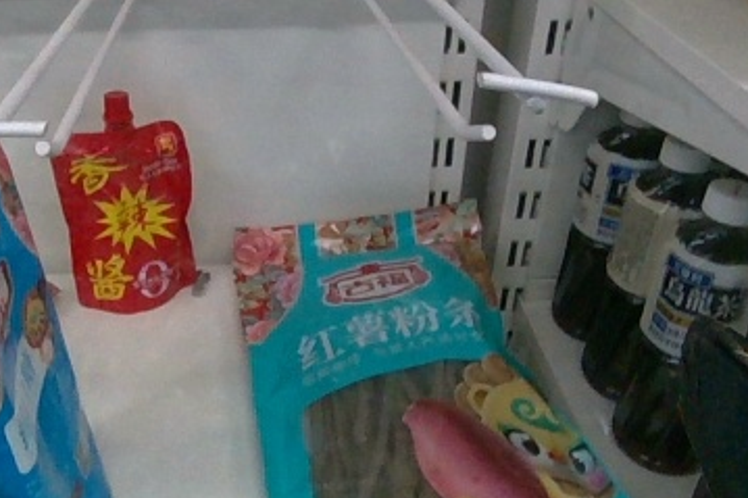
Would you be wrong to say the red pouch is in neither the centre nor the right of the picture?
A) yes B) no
B
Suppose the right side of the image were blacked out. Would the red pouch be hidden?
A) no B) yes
A
